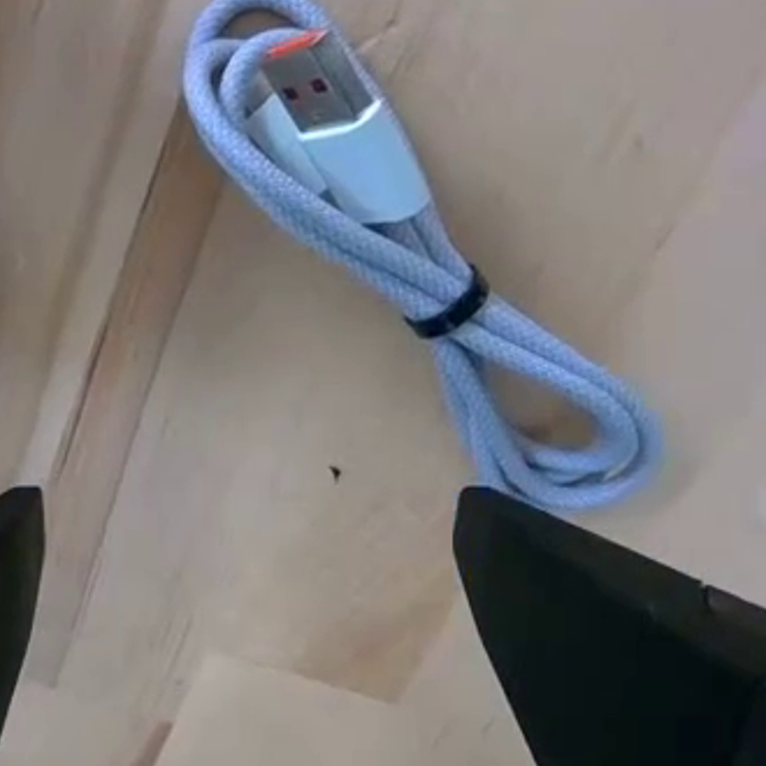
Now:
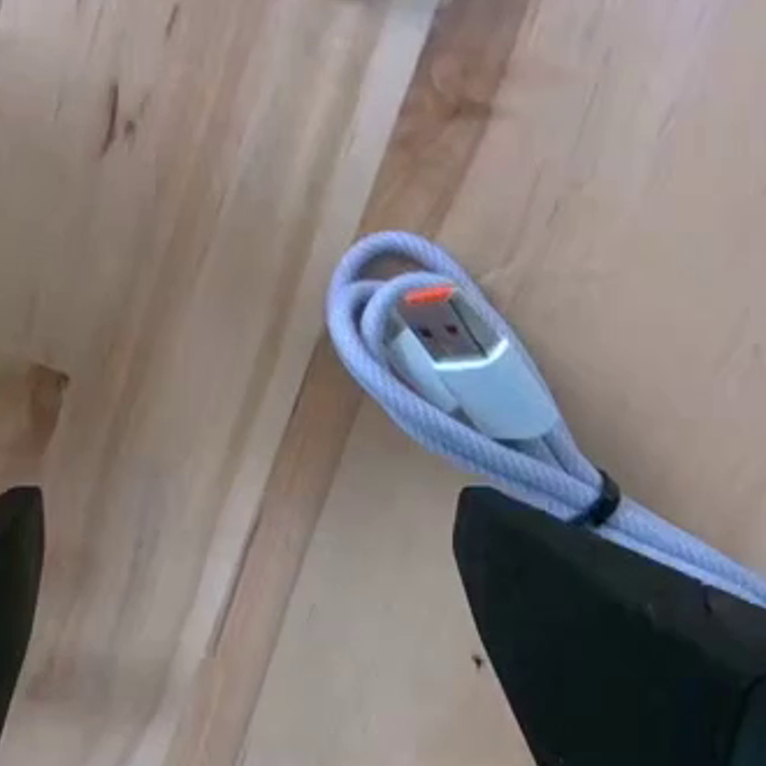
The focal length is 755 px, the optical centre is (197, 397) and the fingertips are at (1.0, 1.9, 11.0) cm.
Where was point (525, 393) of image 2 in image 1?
[396, 166]
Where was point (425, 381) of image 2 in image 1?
[291, 158]
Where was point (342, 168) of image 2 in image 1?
out of view
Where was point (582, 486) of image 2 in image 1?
[451, 280]
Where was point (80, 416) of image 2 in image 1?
out of view
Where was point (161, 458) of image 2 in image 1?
out of view
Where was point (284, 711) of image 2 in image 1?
[137, 527]
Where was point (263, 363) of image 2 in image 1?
[113, 140]
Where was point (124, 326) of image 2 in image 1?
out of view
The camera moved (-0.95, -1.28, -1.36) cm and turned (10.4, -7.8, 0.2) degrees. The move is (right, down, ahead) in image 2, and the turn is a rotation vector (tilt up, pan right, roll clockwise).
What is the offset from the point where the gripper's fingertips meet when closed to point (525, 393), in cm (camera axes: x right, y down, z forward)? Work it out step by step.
Match in image 1: (396, 166)
Lens distortion: small
Without the rotation = (396, 166) rotated by (-10.4, 7.8, -0.2) degrees = (500, 302)
Shift in y = 302 − 393 = -91 px
Pixels from centre = 302 − 397 = -95 px
Depth = (focal length × move down − pixels from centre × move ahead) ÷ shift = (755 × (-1.28) − (-95) × (-1.36)) ÷ (-91) = (-966.4 − 129.2) ÷ (-91) = -1095.6 ÷ (-91) = 12.0 cm
Right of the camera = (x − centre x) × depth ÷ focal length = (525 − 197) × 12.0 ÷ 755 = 5.2 cm
Down from the camera = (y − centre y) × depth ÷ focal length = (393 − 397) × 12.0 ÷ 755 = -0.1 cm
Offset = (right, down, depth) − fingertips = (5.2, -0.1, 12.0) − (1.0, 1.9, 11.0) = (4.2, -2.0, 1.0) cm
Is that point where the fingertips would close? no
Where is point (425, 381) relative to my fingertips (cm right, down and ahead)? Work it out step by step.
Match in image 1: (291, 158)
Lens distortion: small
Without the rotation = (291, 158) rotated by (-10.4, 7.8, -0.2) degrees = (392, 298)
Shift in y = 298 − 381 = -83 px
Pixels from centre = 298 − 397 = -99 px
Depth = (focal length × move down − pixels from centre × move ahead) ÷ shift = (755 × (-1.28) − (-99) × (-1.36)) ÷ (-83) = (-966.4 − 134.64) ÷ (-83) = -1101.04 ÷ (-83) = 13.3 cm
Right of the camera = (x − centre x) × depth ÷ focal length = (425 − 197) × 13.3 ÷ 755 = 4.0 cm
Down from the camera = (y − centre y) × depth ÷ focal length = (381 − 397) × 13.3 ÷ 755 = -0.3 cm
Offset = (right, down, depth) − fingertips = (4.0, -0.3, 13.3) − (1.0, 1.9, 11.0) = (3.0, -2.2, 2.3) cm
Is that point where the fingertips would close? no
